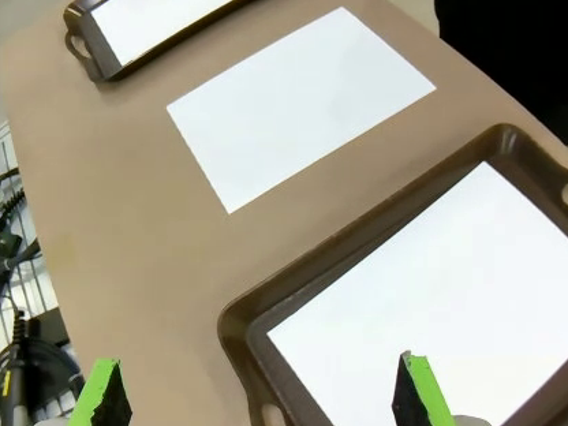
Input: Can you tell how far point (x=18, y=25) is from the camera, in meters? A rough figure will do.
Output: 2.42
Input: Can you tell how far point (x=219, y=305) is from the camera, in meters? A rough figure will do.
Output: 0.51
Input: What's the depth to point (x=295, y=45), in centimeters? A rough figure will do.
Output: 66
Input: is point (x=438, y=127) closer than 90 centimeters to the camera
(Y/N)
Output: Y
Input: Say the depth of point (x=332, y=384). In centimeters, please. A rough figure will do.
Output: 44
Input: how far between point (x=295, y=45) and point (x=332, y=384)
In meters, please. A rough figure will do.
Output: 0.45
